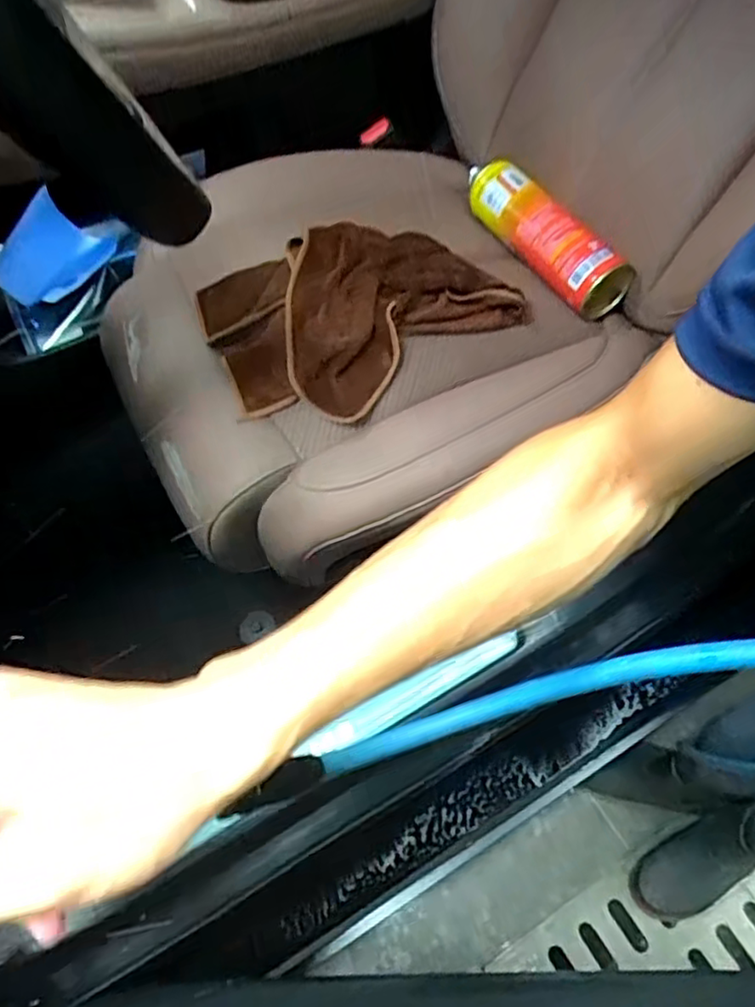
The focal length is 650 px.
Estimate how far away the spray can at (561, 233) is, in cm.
74.3
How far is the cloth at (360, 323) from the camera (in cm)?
64.4
